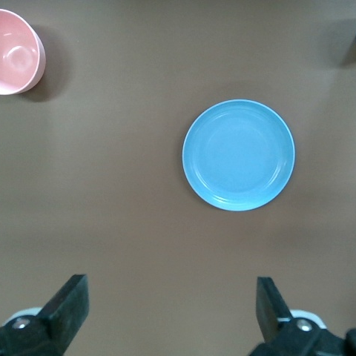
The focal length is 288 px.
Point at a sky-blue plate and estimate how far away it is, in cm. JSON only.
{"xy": [239, 155], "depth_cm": 53.0}
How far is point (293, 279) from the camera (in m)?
0.56
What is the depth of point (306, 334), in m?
0.10
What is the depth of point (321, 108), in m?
0.51
